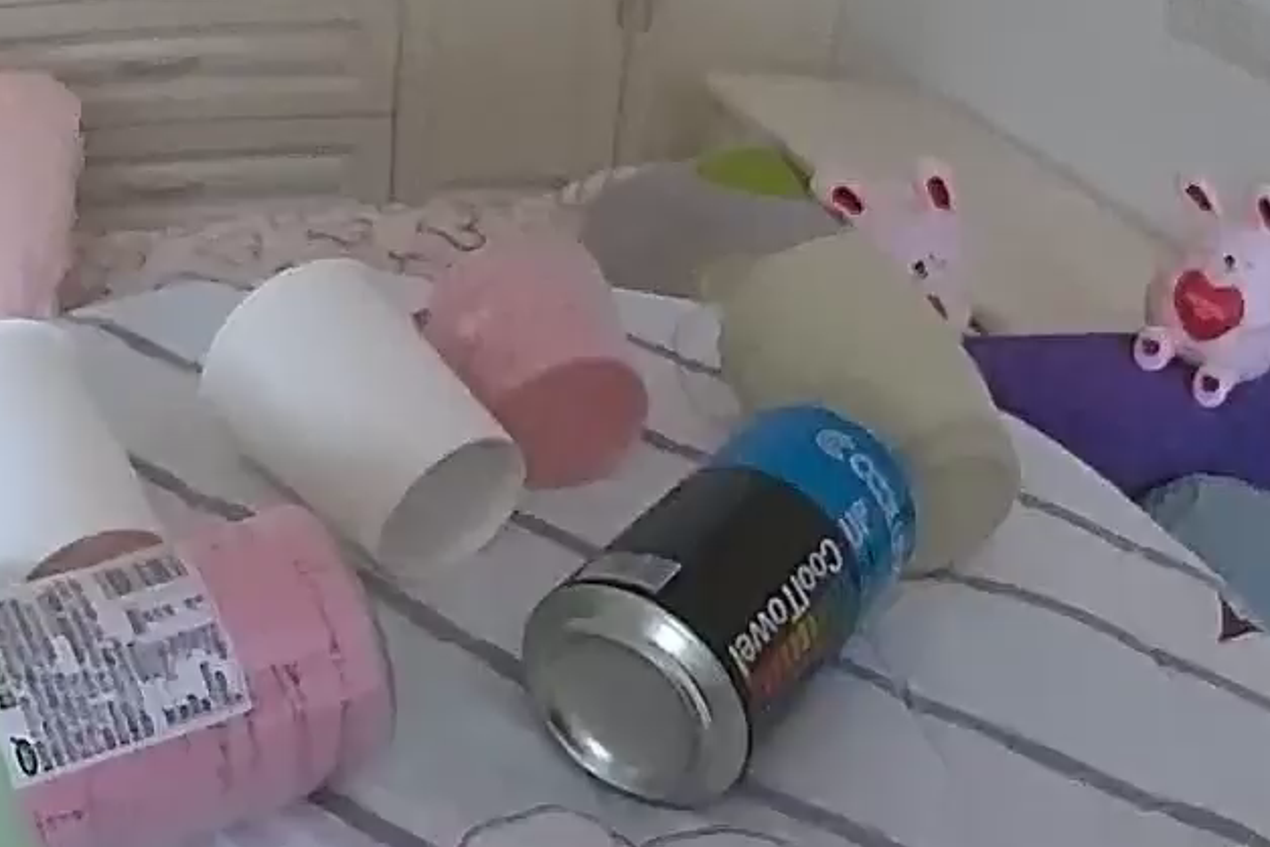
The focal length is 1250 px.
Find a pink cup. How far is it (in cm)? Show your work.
Pixel: (539, 353)
Edges: (477, 252), (622, 455)
Span in pixels = √((622 − 477)² + (455 − 252)²) = 249 px
Physical span ≈ 8.5 cm
Distance from the camera = focal length × physical span ÷ span in pixels = 1250 × 8.5 ÷ 249 = 42.7 cm
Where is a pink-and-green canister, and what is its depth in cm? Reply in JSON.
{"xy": [94, 702], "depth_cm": 24.0}
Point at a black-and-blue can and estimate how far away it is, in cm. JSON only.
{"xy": [732, 596], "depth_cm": 28.7}
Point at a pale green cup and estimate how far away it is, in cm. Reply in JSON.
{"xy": [884, 383], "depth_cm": 37.2}
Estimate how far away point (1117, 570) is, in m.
0.40
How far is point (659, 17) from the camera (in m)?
2.02
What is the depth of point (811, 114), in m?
1.63
